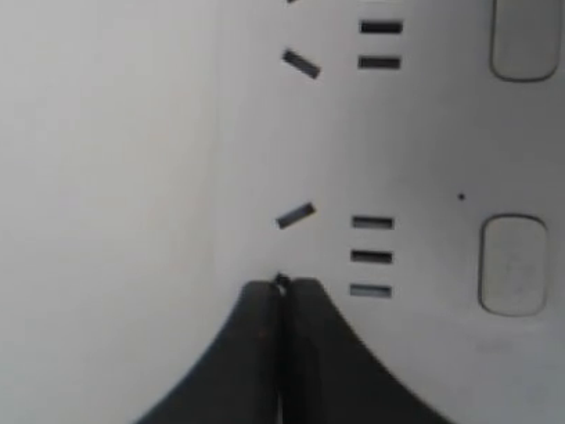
When point (25, 201) and point (362, 139) are compared by distance to the camera, the closer is point (362, 139).
Looking through the camera, point (121, 308) is about 6.3 in away.
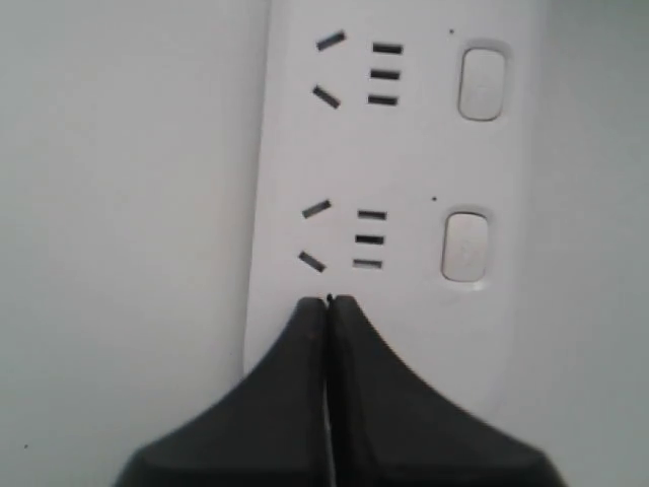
When point (339, 133) and point (192, 395) are compared by distance to the camera, the closer is point (339, 133).
Looking through the camera, point (229, 19) is about 5.8 in away.
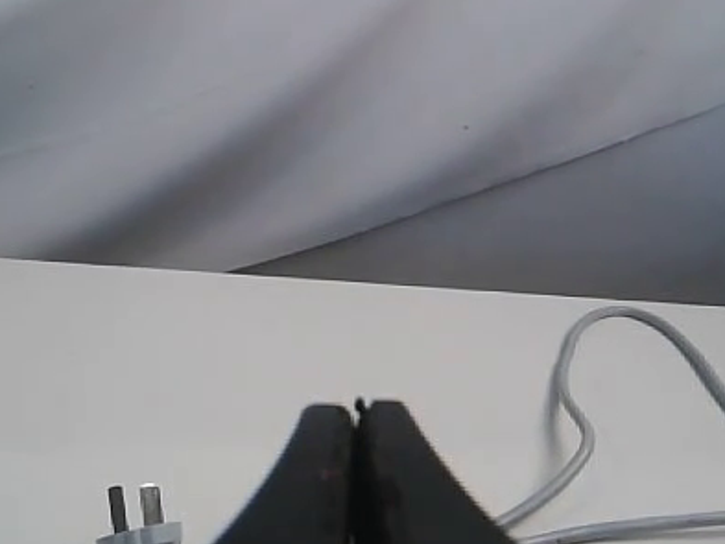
When point (534, 340) and point (606, 203) are compared by distance to the camera, the closer is point (534, 340).
Looking through the camera, point (665, 391) is about 24.0 in away.
